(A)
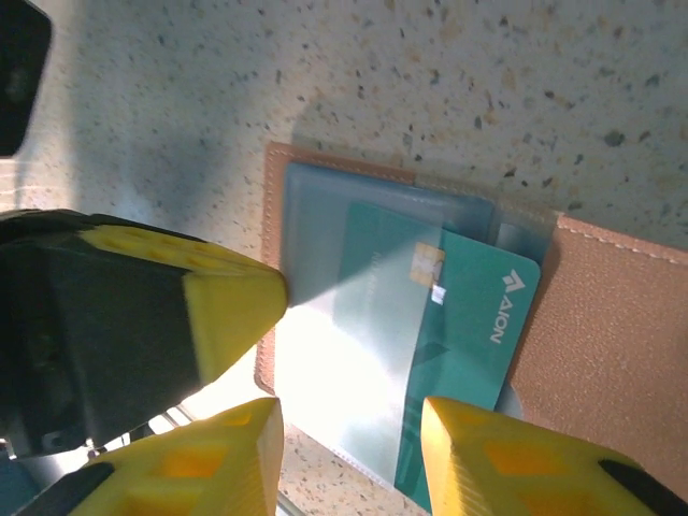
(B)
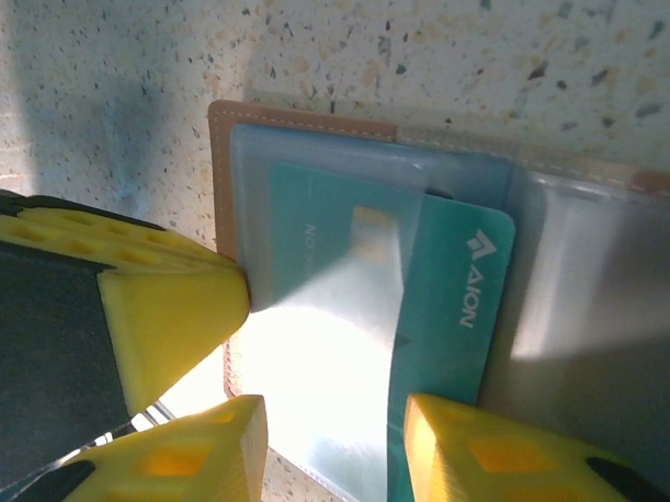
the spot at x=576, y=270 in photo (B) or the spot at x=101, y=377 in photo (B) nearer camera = The spot at x=576, y=270 in photo (B).
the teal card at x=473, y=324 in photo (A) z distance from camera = 12 centimeters.
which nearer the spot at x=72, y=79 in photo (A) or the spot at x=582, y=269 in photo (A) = The spot at x=582, y=269 in photo (A).
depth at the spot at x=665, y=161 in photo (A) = 9 centimeters.
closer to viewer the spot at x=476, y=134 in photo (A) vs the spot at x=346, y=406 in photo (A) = The spot at x=476, y=134 in photo (A).
